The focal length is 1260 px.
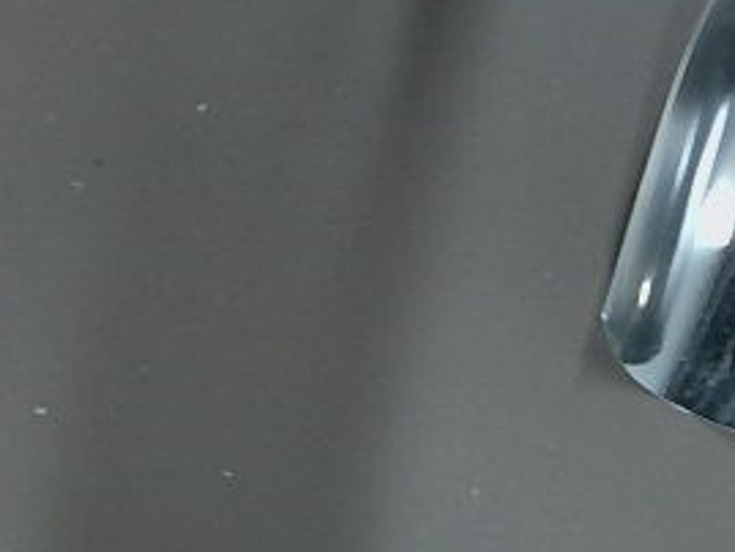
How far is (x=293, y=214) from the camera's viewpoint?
360 millimetres

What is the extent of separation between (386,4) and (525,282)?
8.9cm

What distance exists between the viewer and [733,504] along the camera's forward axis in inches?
13.95

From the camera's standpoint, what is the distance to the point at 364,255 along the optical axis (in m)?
0.359

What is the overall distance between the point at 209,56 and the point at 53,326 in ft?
0.289

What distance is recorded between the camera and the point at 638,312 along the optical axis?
345 millimetres

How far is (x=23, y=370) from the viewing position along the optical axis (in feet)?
1.206

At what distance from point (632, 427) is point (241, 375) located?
0.364 ft

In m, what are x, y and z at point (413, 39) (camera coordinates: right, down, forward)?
(0.013, -0.067, 0.355)

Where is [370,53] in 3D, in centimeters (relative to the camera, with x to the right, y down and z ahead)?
(0.1, -6.4, 35.6)

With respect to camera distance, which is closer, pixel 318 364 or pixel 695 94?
pixel 695 94

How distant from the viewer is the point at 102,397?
366mm

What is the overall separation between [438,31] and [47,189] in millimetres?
120

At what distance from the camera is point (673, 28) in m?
0.349

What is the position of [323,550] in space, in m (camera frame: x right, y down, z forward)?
(-0.012, 0.076, 0.364)

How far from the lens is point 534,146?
1.161ft

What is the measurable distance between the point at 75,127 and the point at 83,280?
4.4cm

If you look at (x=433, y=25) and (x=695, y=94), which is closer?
(x=695, y=94)

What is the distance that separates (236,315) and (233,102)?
0.198ft

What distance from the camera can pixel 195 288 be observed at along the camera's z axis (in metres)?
0.363
